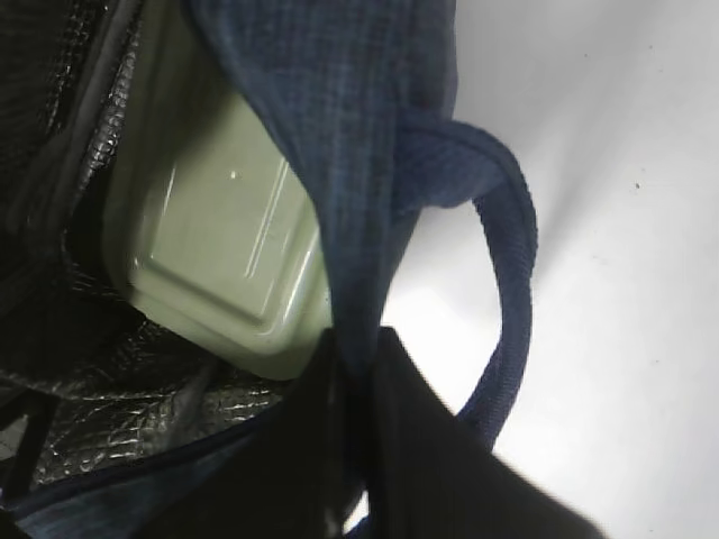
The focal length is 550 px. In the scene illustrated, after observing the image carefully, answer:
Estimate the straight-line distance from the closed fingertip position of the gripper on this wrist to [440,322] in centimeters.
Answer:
16.5

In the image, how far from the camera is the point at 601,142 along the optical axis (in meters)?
0.249

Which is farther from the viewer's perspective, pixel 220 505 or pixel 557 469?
pixel 557 469

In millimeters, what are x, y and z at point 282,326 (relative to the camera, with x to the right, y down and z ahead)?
(-30, 29, 206)

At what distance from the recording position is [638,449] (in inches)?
10.57

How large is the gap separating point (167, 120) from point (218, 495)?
6.46 inches

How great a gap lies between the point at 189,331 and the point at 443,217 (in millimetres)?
130

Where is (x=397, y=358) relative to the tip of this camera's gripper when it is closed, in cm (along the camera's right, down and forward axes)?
(0.8, -0.5, -2.0)

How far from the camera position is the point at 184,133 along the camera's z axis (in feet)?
0.653

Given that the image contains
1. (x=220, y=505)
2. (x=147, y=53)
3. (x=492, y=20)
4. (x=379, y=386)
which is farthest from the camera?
(x=492, y=20)

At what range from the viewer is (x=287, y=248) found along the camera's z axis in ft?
0.658

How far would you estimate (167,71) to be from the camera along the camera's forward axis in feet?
0.638

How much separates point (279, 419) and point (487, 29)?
8.74 inches

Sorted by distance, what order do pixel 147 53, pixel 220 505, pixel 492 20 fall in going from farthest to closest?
pixel 492 20 → pixel 147 53 → pixel 220 505

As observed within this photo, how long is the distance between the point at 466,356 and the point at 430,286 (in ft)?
0.131

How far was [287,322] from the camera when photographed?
0.206 m

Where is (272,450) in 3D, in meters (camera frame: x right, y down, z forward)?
(-0.012, 0.027, 0.074)

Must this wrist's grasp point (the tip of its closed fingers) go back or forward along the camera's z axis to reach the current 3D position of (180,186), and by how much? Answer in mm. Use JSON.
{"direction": "forward", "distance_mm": 83}

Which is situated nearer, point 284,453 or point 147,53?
point 284,453

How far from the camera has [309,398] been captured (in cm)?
8.8

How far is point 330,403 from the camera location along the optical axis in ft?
0.283

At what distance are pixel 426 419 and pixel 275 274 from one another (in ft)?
0.424

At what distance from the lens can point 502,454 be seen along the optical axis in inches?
11.21

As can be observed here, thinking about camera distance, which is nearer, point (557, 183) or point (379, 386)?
point (379, 386)

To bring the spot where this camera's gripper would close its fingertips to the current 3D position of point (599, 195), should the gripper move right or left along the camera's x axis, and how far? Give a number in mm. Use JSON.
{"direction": "right", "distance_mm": 109}

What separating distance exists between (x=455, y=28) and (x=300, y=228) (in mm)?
127

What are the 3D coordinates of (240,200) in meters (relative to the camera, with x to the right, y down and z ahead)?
(-0.044, -0.018, 0.200)
